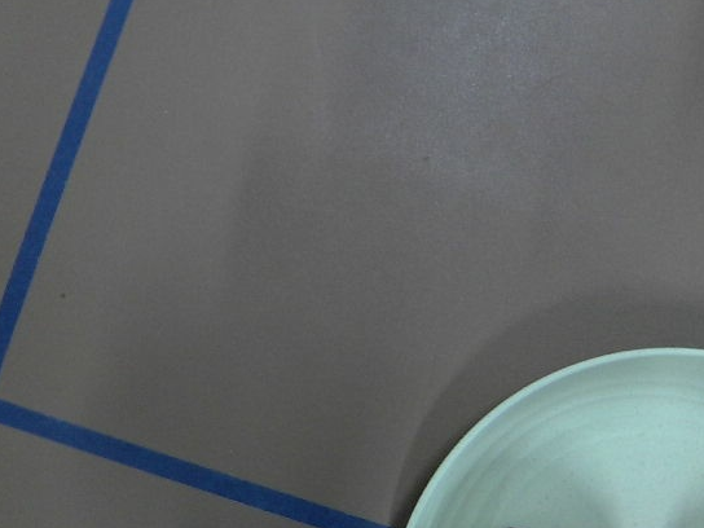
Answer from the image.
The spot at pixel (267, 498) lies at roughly 0.261 m from the camera.
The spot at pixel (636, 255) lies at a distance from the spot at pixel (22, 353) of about 0.277 m.
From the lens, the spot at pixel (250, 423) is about 0.265 m away.
